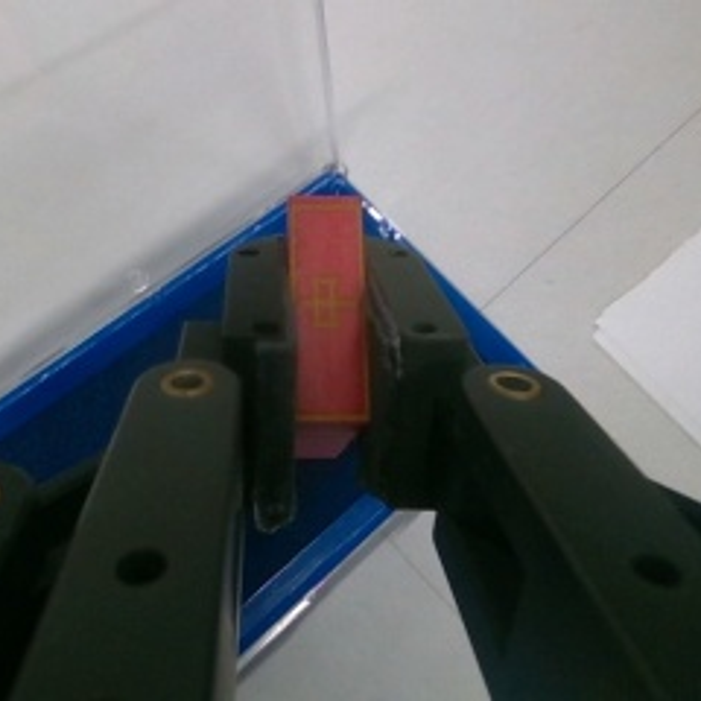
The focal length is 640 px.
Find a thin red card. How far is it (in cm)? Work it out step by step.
Position in the image: (325, 331)
Endpoints: (324, 196), (332, 453)
Size in pixels = √((332 − 324)² + (453 − 196)²) = 257 px
True size ≈ 4.3 cm
Depth = focal length × true size / size in pixels = 640 × 4.3 / 257 = 10.7 cm
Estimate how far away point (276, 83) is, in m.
0.218
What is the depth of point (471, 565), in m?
0.078
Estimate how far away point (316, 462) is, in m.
0.156
